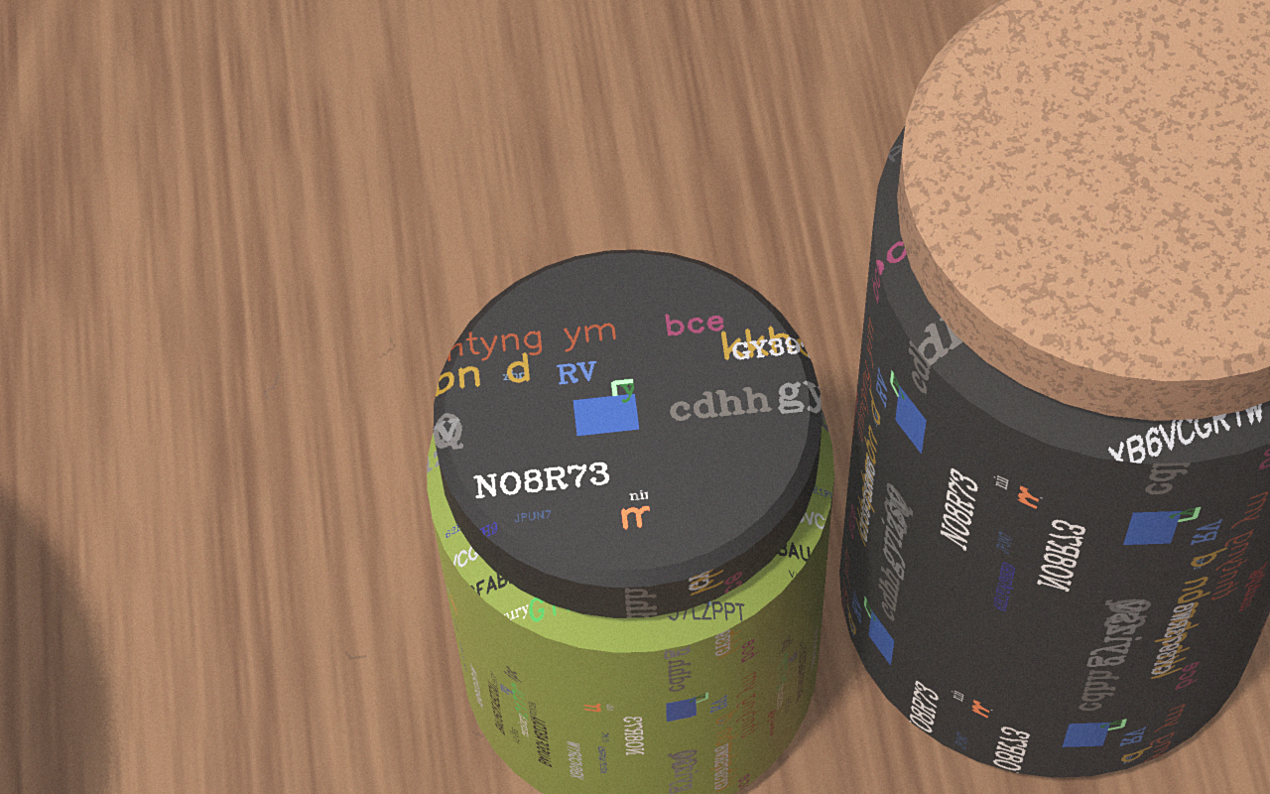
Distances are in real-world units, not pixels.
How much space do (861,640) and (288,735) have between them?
0.359 ft

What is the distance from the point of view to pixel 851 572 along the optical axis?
478 millimetres

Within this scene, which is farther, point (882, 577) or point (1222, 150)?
point (882, 577)

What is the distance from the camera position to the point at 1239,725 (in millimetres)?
491

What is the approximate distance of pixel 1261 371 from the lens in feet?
1.193

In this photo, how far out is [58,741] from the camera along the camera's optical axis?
1.625 ft

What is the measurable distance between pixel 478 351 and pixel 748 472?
0.048m

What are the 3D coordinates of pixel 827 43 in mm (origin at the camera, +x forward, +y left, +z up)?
(573, -42, 77)

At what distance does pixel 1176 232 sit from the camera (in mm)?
372

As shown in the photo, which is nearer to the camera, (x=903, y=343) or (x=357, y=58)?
(x=903, y=343)

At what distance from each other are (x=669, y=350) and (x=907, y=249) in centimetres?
5.0

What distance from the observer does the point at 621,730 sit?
1.452 ft

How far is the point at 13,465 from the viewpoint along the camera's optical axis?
525 millimetres

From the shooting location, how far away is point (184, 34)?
0.579m

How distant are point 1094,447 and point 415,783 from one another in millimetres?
168

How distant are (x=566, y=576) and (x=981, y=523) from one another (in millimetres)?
65

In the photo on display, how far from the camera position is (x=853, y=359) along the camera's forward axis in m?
0.533

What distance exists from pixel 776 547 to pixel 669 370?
3.3 cm

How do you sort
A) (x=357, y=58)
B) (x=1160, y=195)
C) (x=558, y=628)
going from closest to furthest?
(x=1160, y=195) → (x=558, y=628) → (x=357, y=58)

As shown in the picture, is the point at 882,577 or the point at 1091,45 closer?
the point at 1091,45

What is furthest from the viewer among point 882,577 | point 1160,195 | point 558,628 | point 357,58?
point 357,58

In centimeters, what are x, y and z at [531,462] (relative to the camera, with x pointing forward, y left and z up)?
(41.0, 1.6, -1.0)

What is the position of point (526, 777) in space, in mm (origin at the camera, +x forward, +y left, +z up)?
(480, 20, -70)
